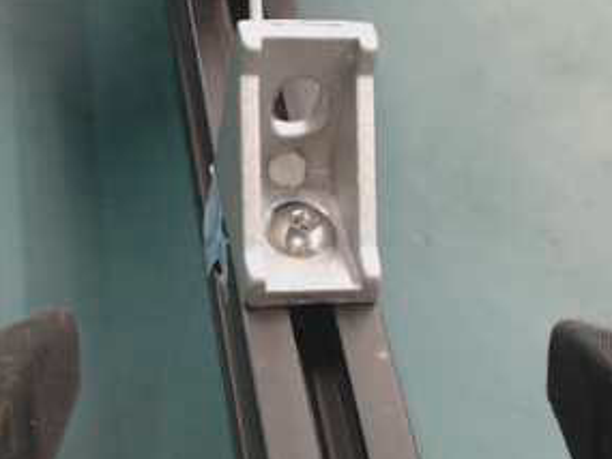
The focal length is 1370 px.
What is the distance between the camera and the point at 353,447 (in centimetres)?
17.4

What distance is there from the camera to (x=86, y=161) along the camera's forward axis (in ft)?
0.829

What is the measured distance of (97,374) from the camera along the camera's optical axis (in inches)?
8.56

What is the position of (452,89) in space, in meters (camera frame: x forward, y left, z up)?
(0.286, -0.030, 0.029)

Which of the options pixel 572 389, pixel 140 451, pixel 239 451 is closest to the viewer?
pixel 572 389

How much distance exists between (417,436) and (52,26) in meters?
0.119

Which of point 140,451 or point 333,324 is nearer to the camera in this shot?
point 333,324

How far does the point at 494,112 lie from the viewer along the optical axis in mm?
282

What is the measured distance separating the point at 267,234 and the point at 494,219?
0.265ft

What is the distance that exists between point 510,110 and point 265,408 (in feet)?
0.427

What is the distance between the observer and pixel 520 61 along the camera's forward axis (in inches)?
11.66

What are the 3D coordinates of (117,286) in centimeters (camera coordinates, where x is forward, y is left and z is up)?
(23.2, 3.2, -1.0)

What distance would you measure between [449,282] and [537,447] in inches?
1.47

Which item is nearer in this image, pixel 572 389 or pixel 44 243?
pixel 572 389

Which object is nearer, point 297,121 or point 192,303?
point 297,121

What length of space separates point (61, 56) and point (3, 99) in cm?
1.8

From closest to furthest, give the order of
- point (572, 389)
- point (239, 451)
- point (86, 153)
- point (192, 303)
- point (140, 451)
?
point (572, 389), point (239, 451), point (140, 451), point (192, 303), point (86, 153)

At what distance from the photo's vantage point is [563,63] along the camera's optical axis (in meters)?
0.298

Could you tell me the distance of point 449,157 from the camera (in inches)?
10.62

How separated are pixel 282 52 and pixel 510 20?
0.436ft

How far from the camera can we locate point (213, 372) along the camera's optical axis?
0.222 meters

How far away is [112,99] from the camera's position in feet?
0.873

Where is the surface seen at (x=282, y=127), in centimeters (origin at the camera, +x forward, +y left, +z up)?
(19.4, 0.3, 1.4)
